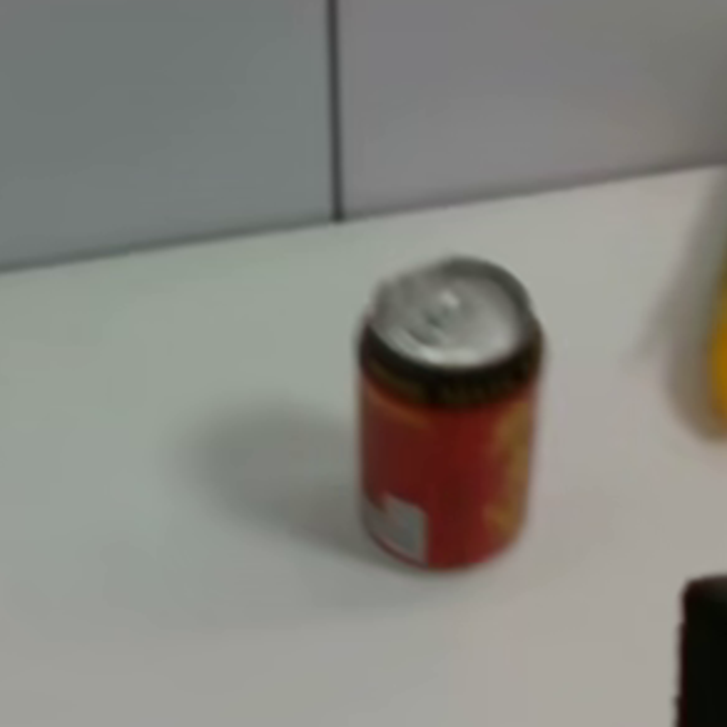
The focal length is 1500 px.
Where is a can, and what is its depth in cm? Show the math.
Pixel: (454, 339)
Edges: (359, 414), (534, 414)
Apparent size = 534 - 359 = 175 px
Physical size ≈ 5.8 cm
Depth = focal length * physical size / apparent size = 1500 * 5.8 / 175 = 49.7 cm
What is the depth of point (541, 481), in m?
0.588
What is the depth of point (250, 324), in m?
0.669
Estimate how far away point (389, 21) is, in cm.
65.2
